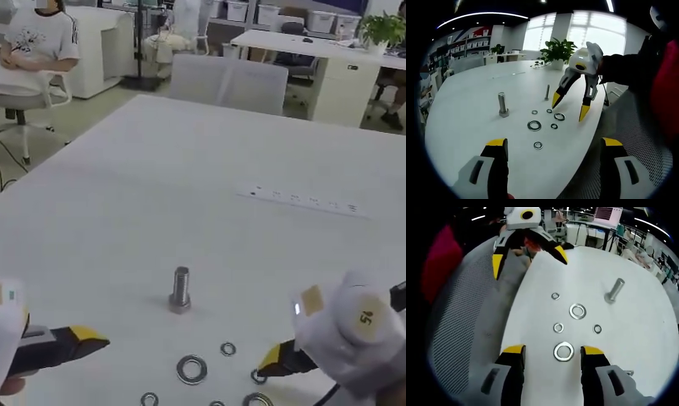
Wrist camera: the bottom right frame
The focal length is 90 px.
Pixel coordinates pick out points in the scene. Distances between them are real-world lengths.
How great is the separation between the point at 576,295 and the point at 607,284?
0.387 feet

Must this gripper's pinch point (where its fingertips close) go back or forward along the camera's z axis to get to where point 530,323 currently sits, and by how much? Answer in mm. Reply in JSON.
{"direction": "forward", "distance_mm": 45}

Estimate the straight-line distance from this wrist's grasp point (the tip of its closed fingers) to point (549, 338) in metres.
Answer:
0.028

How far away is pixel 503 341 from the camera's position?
0.151 metres

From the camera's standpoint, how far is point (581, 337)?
148mm

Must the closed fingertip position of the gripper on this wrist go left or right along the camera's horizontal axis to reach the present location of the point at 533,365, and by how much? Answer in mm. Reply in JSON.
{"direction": "left", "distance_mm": 31}

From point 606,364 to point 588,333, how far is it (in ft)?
0.298

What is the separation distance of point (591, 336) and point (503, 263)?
0.719 ft

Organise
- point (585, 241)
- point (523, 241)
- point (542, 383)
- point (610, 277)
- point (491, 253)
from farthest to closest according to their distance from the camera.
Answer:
1. point (585, 241)
2. point (610, 277)
3. point (523, 241)
4. point (491, 253)
5. point (542, 383)

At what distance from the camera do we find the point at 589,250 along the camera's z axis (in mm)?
365

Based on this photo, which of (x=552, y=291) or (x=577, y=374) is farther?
(x=552, y=291)

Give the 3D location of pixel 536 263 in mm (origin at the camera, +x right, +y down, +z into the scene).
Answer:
(-48, -168, 294)

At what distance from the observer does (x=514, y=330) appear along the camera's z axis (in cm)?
16.4

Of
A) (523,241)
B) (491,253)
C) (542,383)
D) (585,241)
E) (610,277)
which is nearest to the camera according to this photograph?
(542,383)

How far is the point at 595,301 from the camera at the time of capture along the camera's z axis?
188 millimetres

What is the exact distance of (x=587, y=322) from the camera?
0.163 m

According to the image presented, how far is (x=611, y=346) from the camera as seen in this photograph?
13.0 centimetres

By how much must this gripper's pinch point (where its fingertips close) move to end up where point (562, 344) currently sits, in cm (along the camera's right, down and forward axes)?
(1.9, 0.1, 1.9)

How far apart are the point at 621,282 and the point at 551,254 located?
169 mm

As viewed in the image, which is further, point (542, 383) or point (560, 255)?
point (560, 255)

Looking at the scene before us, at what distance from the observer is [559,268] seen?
0.264 metres

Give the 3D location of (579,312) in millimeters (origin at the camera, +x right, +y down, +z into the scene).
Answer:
(62, 8, 176)

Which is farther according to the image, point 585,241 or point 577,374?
point 585,241

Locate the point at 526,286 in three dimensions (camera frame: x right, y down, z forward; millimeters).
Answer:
(-63, -61, 229)

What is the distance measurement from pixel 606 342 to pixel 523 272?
11.89 inches

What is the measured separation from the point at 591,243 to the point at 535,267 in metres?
2.131

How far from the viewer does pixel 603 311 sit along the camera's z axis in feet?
0.568
